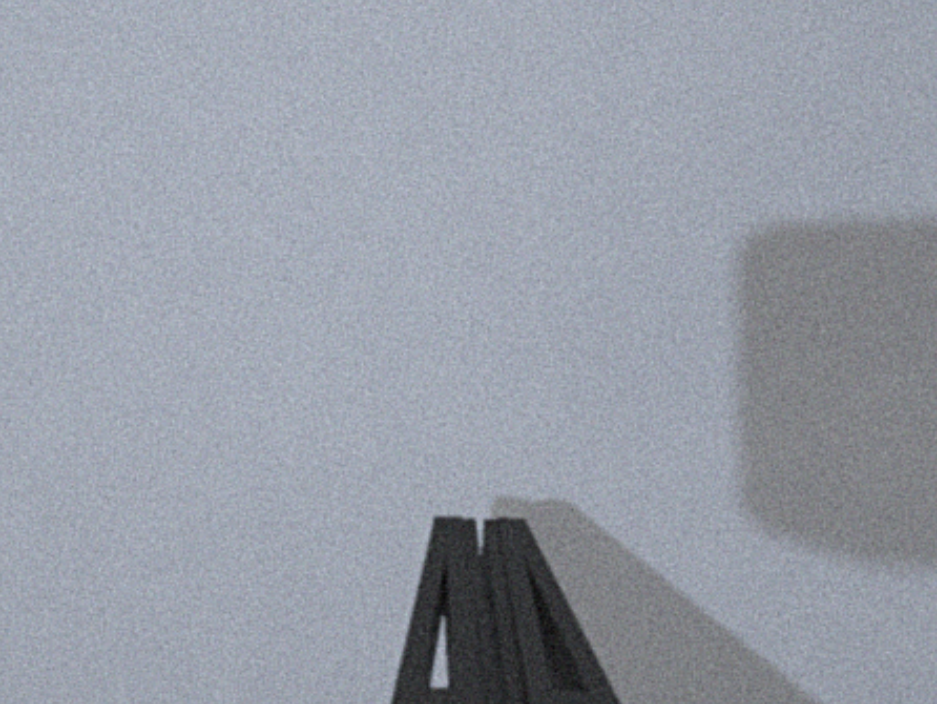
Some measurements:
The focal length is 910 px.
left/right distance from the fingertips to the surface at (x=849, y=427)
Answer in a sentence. The off-center distance of the surface at (x=849, y=427) from the gripper centerline is 5.1cm to the right.
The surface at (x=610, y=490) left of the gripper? Nope.
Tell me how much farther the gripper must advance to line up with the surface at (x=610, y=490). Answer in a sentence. The remaining forward travel before the fingers are even with the surface at (x=610, y=490) is 1.7cm.
